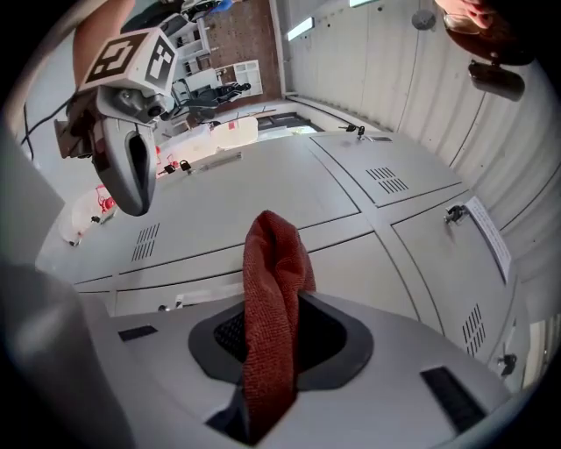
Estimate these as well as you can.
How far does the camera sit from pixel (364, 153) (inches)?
Around 9.9 inches.
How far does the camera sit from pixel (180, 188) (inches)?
Around 9.5 inches.
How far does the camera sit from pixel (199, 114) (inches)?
Around 74.5 inches.
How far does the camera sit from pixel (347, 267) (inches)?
Around 5.1 inches.
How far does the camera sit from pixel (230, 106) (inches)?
Around 119.6 inches.
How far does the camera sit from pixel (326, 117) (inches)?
Around 75.2 inches.
